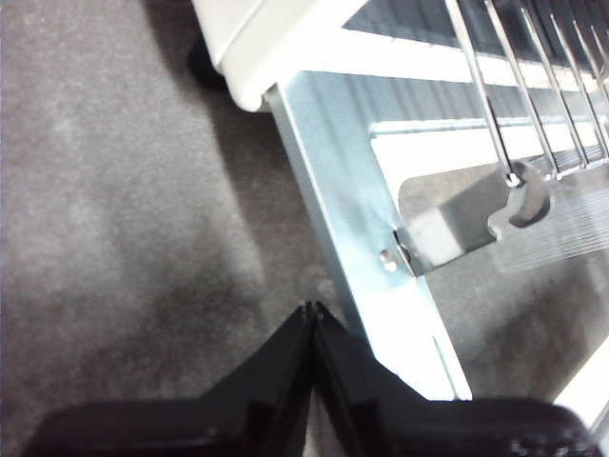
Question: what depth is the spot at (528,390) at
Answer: 9.0 in

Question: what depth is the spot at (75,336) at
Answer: 4.6 in

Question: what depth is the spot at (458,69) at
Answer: 7.4 in

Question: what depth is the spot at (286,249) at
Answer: 6.6 in

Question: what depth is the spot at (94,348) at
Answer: 4.7 in

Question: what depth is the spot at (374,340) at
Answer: 4.5 in

